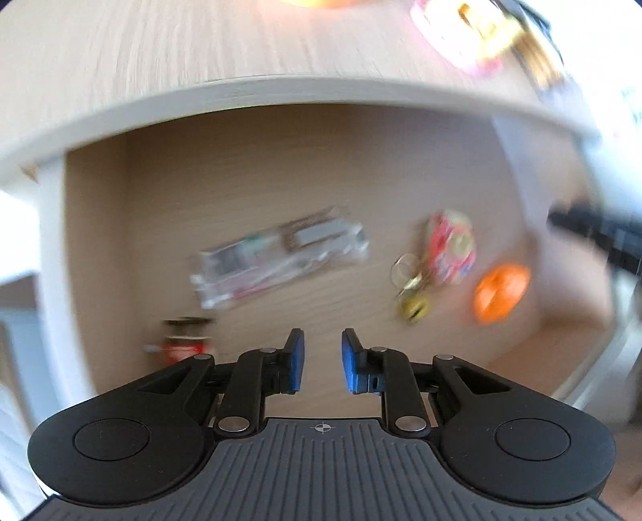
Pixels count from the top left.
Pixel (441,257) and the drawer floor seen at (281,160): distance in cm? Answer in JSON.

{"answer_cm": 15.6}

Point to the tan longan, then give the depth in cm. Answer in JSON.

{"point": null, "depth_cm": null}

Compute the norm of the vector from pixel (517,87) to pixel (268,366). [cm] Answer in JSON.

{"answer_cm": 28.0}

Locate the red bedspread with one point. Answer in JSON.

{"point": null}

